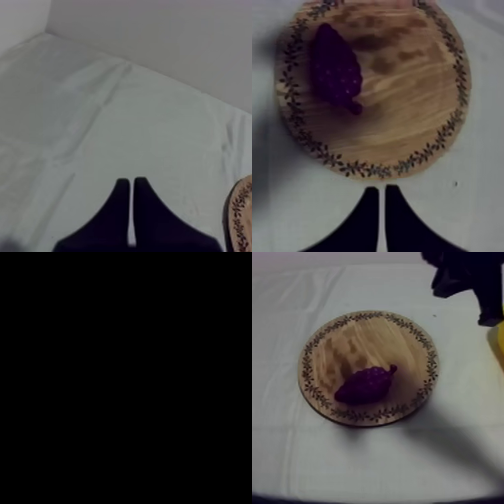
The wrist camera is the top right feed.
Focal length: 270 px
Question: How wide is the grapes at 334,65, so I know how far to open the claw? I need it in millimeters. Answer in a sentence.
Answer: The grapes at 334,65 is approximately 65 millimeters in width.

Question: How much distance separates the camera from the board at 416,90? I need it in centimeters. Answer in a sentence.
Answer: The board at 416,90 lies at roughly 40.5 centimeters from the camera.

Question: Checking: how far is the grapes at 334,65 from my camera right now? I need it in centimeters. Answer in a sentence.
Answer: From where the picture was taken, the grapes at 334,65 is about 31.7 centimeters away.

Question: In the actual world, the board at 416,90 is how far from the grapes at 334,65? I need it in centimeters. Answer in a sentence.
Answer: The vector from the board at 416,90 to the grapes at 334,65 has a length of 14.0 centimeters.

